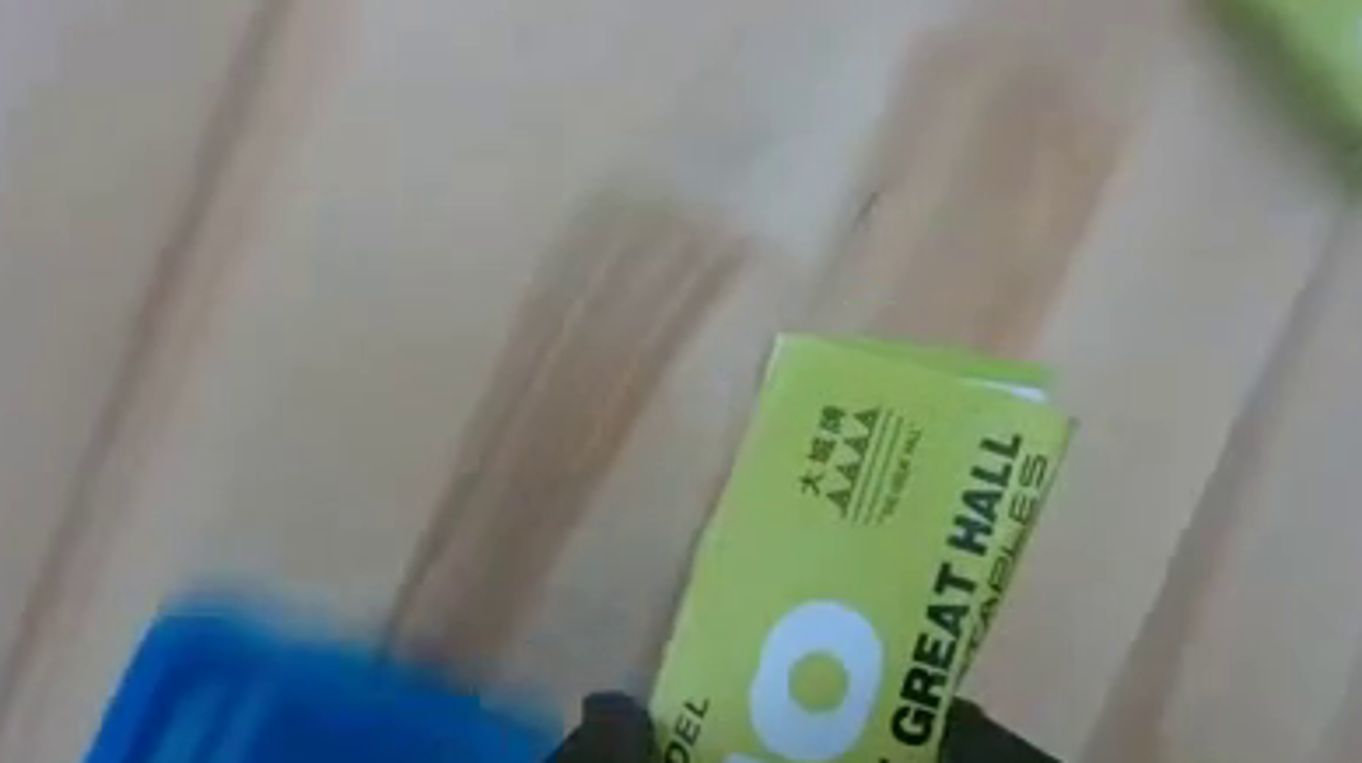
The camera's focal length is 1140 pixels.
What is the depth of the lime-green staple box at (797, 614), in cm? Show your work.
Actual size ≈ 2.5 cm
Edge pixels: (690, 582), (964, 665)
Apparent size = √((964 - 690)² + (665 - 582)²) = 286 px
Distance from the camera = focal length · actual size / apparent size = 1140 · 2.5 / 286 = 10.0 cm
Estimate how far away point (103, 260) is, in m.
0.195
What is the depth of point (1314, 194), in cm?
22.7
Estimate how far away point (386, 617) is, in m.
0.206
